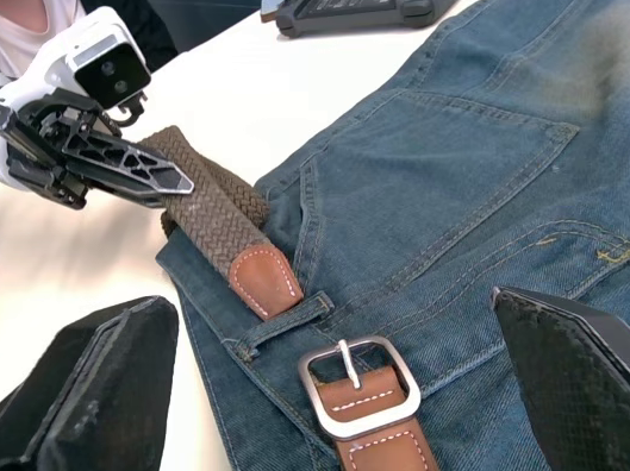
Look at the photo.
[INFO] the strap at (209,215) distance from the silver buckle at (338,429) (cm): 14
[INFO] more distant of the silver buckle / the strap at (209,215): strap
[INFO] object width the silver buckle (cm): 4
